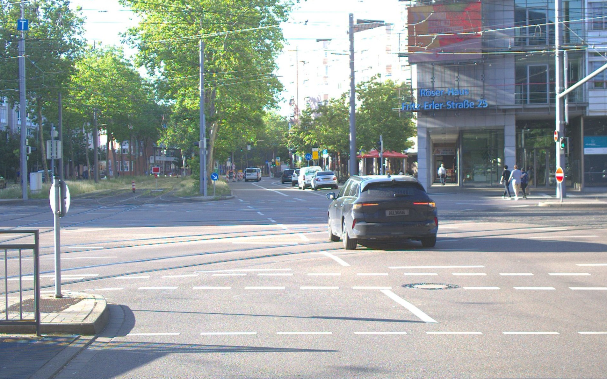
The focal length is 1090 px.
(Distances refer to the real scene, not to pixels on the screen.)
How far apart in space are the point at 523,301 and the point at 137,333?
4.91 meters

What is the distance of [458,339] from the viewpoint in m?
9.99

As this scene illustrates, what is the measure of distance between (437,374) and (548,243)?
1420cm

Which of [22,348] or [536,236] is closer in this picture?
[22,348]

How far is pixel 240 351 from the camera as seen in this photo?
9.46 m

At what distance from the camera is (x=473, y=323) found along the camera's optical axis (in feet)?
36.4

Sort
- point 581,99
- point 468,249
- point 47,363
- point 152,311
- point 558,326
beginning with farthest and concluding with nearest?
point 581,99
point 468,249
point 152,311
point 558,326
point 47,363

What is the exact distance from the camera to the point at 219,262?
18827 mm

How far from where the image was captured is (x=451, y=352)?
931cm

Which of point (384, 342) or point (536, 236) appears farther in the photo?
point (536, 236)

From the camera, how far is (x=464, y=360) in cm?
894

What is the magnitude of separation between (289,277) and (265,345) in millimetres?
6223

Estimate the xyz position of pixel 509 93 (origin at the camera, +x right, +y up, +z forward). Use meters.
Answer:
(11.82, 5.49, 62.78)

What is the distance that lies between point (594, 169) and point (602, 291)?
165ft

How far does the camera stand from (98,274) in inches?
661

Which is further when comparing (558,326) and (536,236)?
(536,236)

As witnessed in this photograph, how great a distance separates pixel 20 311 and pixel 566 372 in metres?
5.63

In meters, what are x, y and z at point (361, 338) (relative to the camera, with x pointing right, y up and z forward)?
(0.53, -1.37, 10.09)

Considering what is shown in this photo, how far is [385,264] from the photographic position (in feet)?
58.3

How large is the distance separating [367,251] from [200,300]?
25.9 feet

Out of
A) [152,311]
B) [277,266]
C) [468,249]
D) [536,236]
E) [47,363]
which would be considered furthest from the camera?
[536,236]

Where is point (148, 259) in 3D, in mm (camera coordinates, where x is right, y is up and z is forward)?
(-2764, -1238, 19466)

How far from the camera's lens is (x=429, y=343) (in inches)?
386
